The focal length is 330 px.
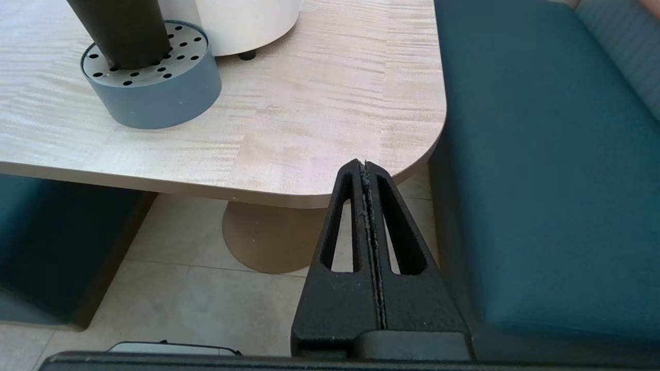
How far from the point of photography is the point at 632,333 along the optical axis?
0.53 meters

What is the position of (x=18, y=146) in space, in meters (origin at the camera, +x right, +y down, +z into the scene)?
(-0.300, -0.039, 0.313)

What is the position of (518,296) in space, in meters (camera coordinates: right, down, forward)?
(0.315, 0.185, 0.556)

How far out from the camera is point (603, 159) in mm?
719

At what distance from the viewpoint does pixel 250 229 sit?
1.07 m

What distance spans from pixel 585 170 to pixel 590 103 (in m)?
0.25

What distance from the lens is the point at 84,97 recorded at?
0.36 meters

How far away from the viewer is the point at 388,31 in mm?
448

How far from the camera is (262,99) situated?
1.173 feet

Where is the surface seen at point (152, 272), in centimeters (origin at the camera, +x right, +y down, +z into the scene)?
(-54.1, 25.6, 99.2)

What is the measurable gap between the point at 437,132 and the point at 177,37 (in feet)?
0.94

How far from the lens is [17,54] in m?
0.41

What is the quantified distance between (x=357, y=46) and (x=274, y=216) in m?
0.76

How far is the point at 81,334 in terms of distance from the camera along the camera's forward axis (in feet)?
2.91

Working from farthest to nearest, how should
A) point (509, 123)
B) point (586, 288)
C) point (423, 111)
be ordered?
point (509, 123) > point (586, 288) > point (423, 111)

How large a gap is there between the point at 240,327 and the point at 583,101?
107.5 cm

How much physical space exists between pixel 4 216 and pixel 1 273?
0.353 feet

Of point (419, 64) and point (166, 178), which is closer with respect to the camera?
point (166, 178)

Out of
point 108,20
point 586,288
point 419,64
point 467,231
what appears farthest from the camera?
point 467,231

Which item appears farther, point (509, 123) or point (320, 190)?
point (509, 123)

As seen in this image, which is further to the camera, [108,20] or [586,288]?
[586,288]

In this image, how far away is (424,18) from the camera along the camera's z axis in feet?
1.54

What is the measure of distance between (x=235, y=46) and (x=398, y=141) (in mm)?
217
